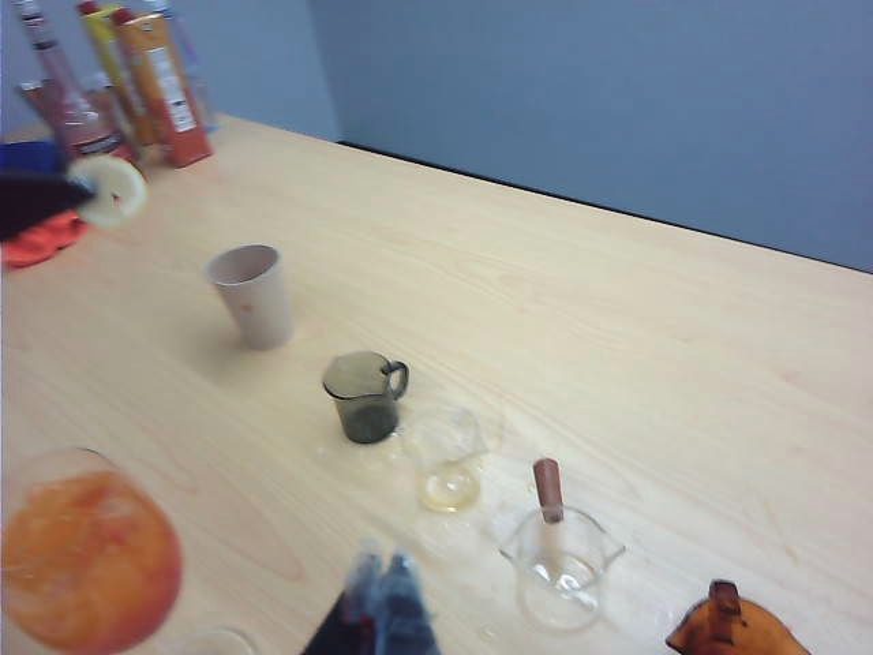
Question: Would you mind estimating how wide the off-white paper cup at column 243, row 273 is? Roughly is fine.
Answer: ~6 centimetres.

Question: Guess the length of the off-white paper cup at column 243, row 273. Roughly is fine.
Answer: ~11 centimetres.

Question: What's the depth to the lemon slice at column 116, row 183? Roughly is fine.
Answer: ~42 centimetres.

